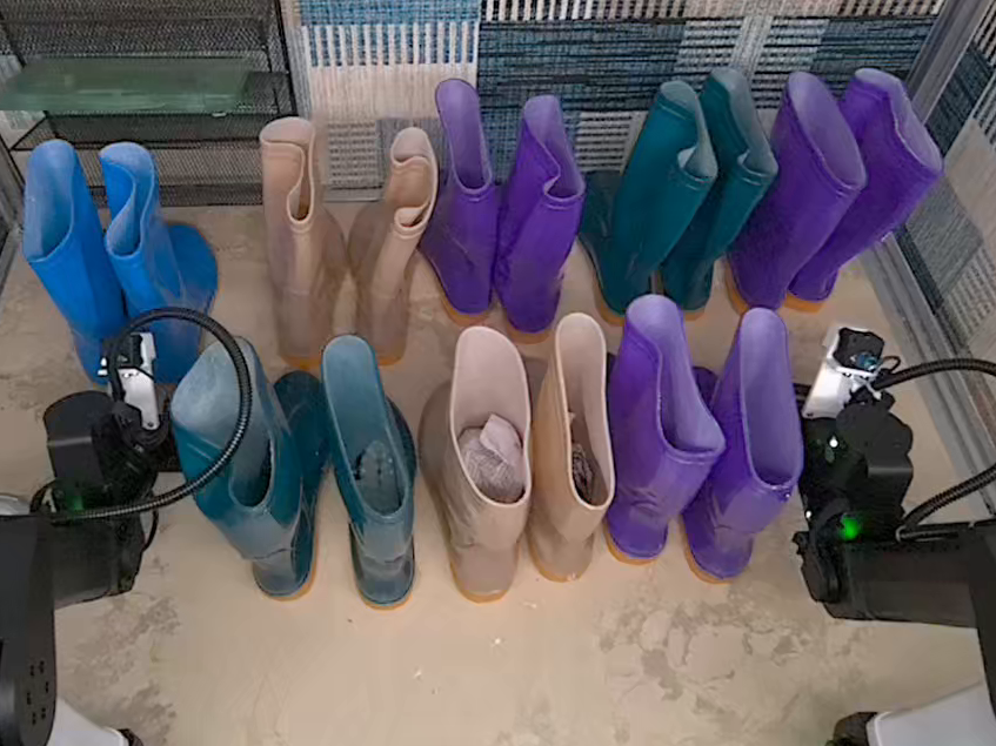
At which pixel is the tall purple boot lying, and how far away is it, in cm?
(900, 158), 89.9 cm
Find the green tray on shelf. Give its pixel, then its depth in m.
(47, 85), 0.997 m
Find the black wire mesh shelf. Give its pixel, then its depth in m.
(181, 52), 1.096 m
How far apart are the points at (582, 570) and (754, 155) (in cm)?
45.1
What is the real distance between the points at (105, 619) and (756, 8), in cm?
98.8
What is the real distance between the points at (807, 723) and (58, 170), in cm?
90.1
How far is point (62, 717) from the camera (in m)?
0.569
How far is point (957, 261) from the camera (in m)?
1.095
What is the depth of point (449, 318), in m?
1.092
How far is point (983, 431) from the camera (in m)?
1.043
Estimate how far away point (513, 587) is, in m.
0.884
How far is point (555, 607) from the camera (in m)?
0.872
